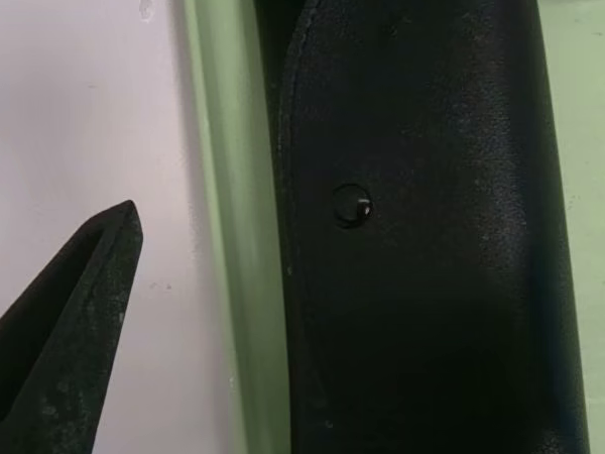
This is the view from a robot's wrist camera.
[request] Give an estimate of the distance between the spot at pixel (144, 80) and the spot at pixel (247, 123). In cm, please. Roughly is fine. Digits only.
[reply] 3
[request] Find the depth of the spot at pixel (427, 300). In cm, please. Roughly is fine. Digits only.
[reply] 14
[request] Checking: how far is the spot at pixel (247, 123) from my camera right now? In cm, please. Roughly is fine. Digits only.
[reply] 18
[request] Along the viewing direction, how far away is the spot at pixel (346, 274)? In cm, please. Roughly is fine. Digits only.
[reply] 15
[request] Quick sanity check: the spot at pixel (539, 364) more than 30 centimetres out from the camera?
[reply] No.
